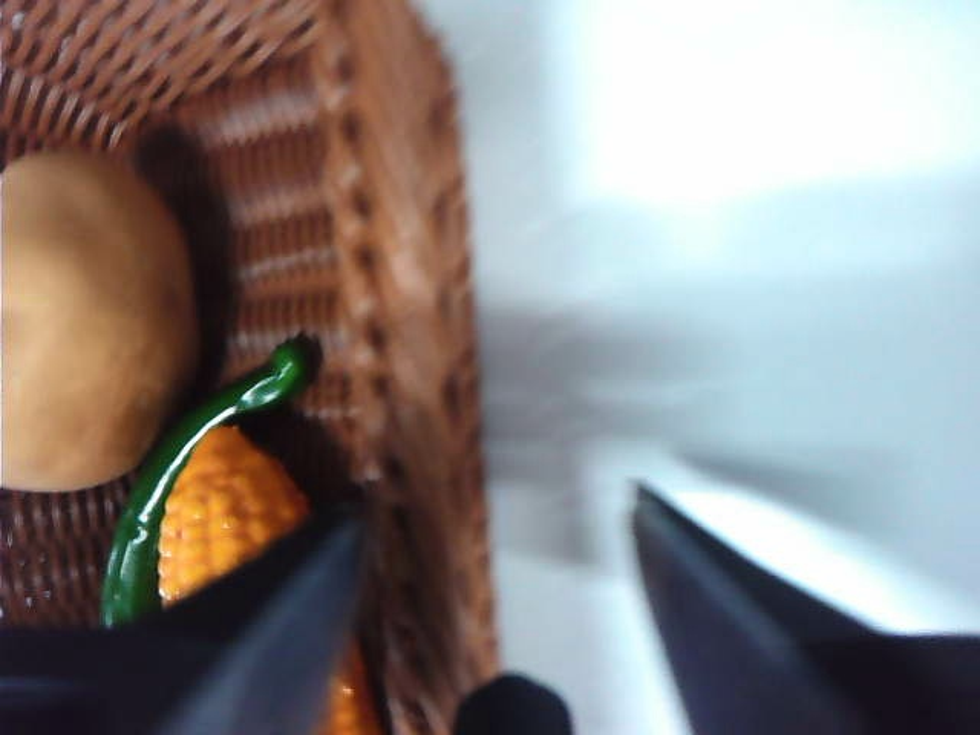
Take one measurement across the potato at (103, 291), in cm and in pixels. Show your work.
Physical span ≈ 8.6 cm
Edges: (103, 156), (103, 484)
Span in pixels = 484 - 156 = 328 px
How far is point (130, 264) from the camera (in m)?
0.17
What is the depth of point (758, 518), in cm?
14.8
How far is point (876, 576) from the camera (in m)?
0.14
